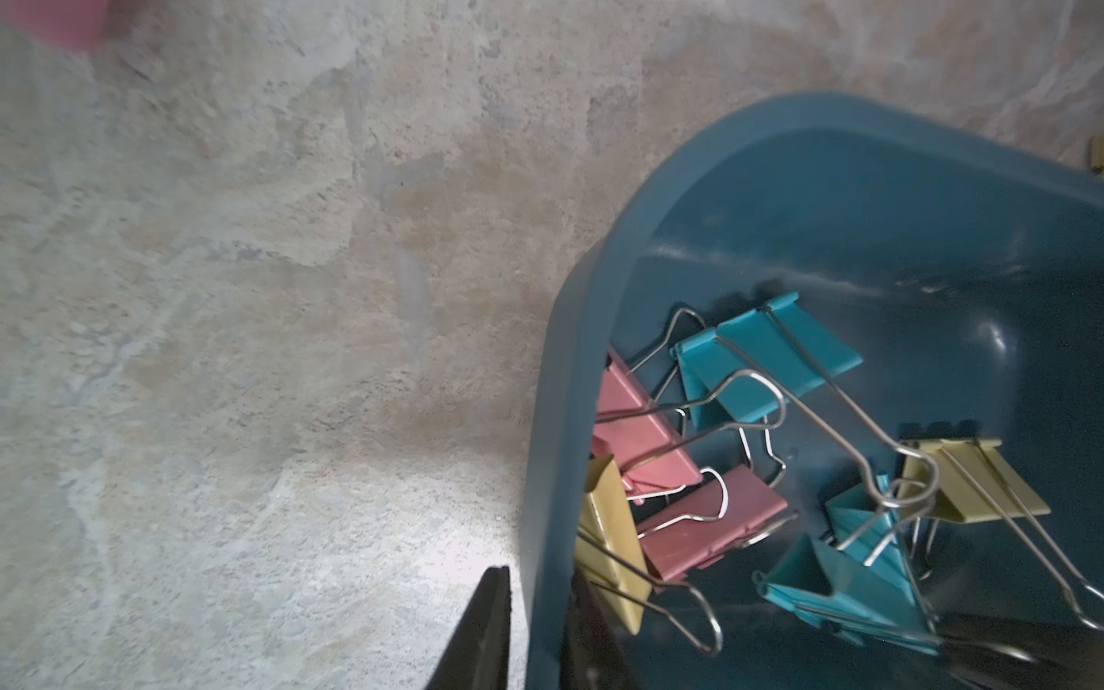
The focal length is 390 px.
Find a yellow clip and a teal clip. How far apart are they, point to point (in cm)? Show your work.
Yellow clip: pixel (960, 504), depth ≈ 15.2 cm
Teal clip: pixel (707, 360), depth ≈ 12.8 cm
Offset across the image ≈ 12.3 cm
Depth offset = 15.2 − 12.8 = 2.4 cm
Total distance = √(offset across the image² + depth offset²) = √(12.3² + 2.4²) = 12.5 cm
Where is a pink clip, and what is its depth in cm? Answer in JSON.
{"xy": [687, 544], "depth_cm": 12.6}
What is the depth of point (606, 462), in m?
0.115
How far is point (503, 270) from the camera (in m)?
0.119
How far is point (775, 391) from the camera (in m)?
0.124
